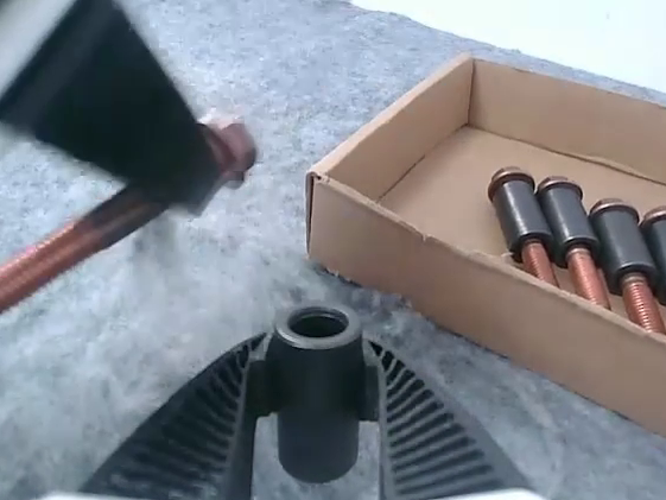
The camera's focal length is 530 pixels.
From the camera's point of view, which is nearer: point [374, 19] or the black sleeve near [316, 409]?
The black sleeve near [316, 409]
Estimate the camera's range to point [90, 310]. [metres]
0.193 m
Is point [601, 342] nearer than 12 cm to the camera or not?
No
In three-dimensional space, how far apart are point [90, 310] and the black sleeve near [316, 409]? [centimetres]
11.5 cm
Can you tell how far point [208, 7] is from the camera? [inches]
18.2 in
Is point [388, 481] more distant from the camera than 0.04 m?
Yes
